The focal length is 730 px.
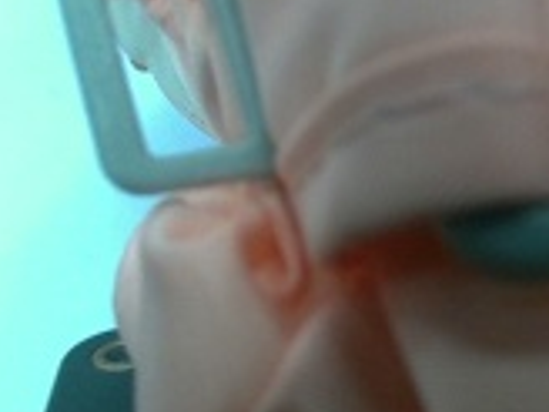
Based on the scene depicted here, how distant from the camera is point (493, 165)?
0.047m

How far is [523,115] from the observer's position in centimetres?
4.7

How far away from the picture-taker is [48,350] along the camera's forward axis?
8.81 inches

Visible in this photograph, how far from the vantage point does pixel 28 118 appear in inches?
9.93

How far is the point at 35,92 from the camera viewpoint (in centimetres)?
25.5

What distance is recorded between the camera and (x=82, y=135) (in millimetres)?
248

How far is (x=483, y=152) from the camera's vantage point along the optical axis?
0.047 meters
